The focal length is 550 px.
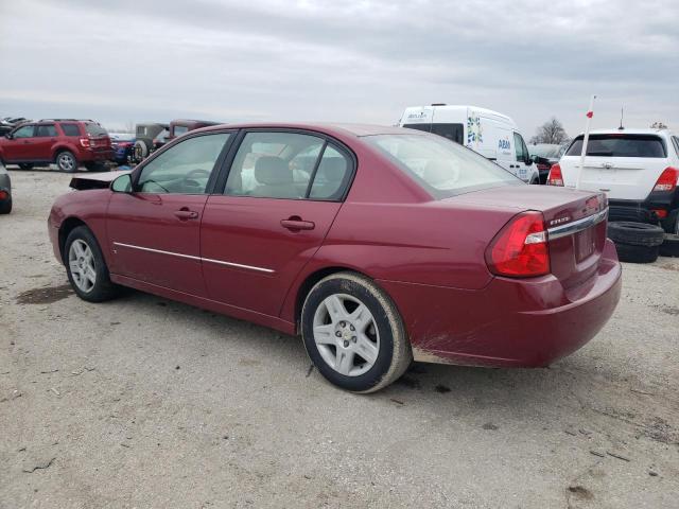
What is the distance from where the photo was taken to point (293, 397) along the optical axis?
10.5 ft

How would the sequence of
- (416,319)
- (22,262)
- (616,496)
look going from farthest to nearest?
(22,262) → (416,319) → (616,496)

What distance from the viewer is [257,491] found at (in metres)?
2.36

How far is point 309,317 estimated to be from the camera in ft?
10.8

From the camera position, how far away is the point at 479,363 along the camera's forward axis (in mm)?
2771

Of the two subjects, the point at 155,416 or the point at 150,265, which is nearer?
the point at 155,416

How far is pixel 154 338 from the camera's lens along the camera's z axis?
4059mm

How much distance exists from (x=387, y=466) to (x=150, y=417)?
1.30m

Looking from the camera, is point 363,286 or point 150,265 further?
point 150,265

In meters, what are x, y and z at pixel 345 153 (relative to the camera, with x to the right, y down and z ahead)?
(0.03, -0.60, 3.27)

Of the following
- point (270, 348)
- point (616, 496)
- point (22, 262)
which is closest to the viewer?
point (616, 496)

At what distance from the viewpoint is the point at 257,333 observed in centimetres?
418

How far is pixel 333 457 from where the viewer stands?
2.60 m

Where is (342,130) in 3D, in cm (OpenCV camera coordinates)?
(2, -76, 343)

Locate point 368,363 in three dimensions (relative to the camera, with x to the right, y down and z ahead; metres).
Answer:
(0.16, 0.61, 3.11)

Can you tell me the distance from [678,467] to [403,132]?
2.50 metres

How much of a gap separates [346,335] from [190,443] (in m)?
1.01

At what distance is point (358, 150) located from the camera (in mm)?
3225

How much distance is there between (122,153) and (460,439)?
21.0 meters

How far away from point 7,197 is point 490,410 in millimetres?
9988

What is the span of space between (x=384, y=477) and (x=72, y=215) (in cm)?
374

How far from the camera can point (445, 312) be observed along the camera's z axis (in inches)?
109

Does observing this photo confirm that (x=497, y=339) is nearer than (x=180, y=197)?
Yes
